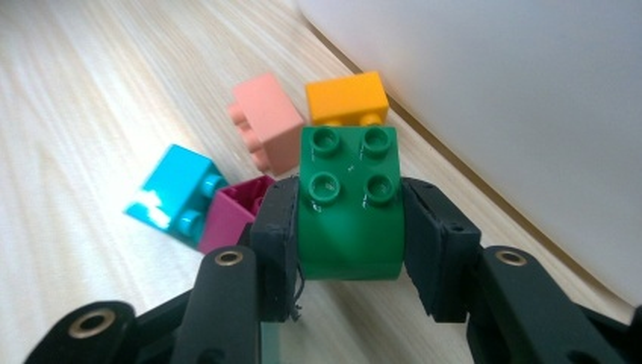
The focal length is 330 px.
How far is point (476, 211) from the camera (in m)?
0.14
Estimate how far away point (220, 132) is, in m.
0.17
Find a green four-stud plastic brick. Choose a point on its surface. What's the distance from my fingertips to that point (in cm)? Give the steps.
Where the fingertips would meet: at (346, 200), depth ≈ 11.2 cm
Green four-stud plastic brick: at (349, 205), depth ≈ 9.4 cm
Forward = object depth − fingertip depth = 9.4 − 11.2 = -1.8 cm
Right of the fingertips ≈ -0.1 cm
Down from the fingertips ≈ 0.0 cm
Straight-line distance = √(forward² + right² + down²) = √((-1.8)² + (-0.1)² + 0.0²) = 1.8 cm
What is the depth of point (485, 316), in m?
0.07
